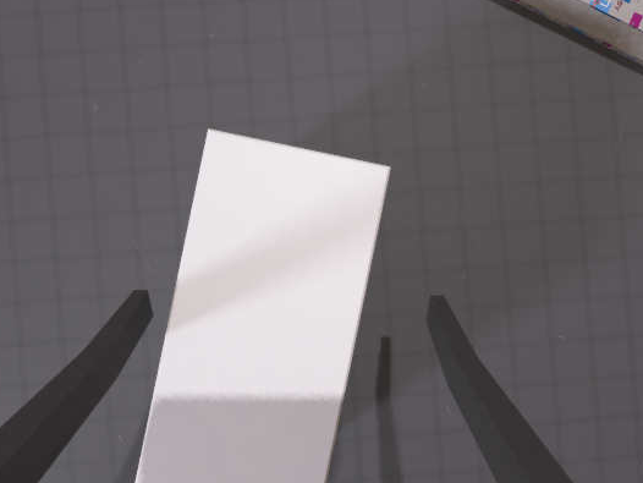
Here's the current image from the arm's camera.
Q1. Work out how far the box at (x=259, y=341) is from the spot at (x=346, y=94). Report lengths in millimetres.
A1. 132 mm

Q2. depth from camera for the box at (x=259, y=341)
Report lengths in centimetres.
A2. 12.7 cm

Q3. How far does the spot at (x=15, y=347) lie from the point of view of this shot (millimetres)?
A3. 198 mm

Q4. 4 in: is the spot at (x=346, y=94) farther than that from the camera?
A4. yes

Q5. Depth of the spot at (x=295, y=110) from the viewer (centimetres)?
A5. 20.5 cm

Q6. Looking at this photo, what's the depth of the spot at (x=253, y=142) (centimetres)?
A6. 12.9 cm

